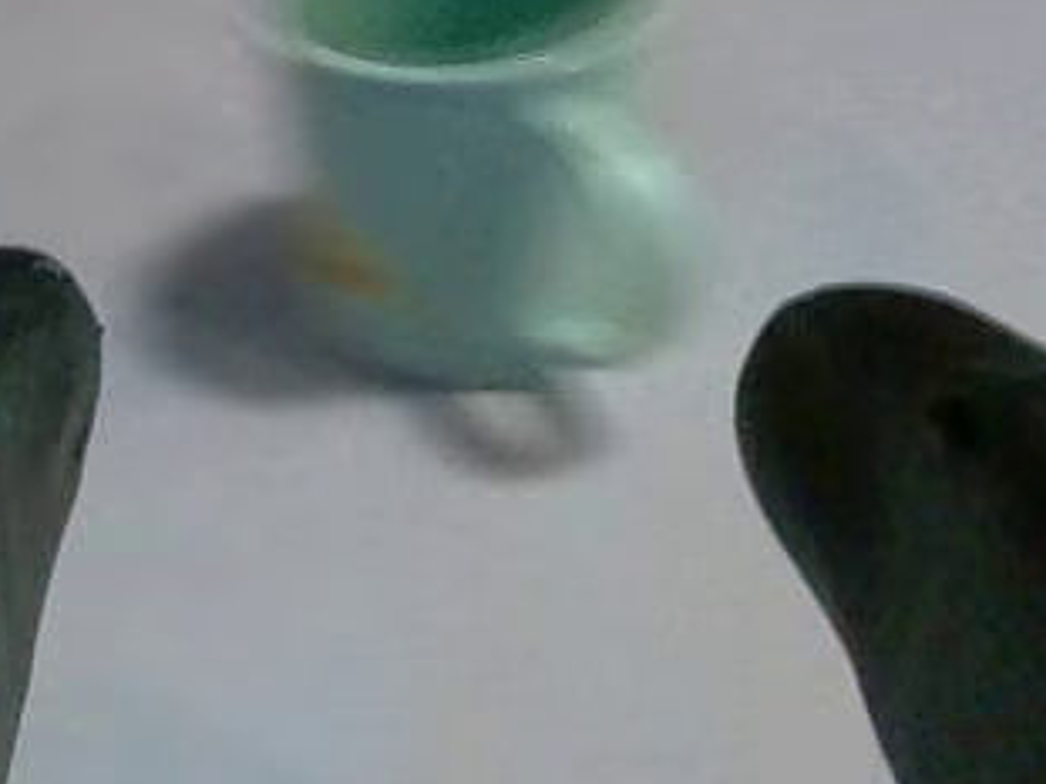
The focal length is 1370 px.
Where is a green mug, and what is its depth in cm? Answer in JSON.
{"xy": [479, 136], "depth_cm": 25.1}
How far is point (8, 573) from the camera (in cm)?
8.5
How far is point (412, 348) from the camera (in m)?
0.287
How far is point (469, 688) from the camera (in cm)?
22.7
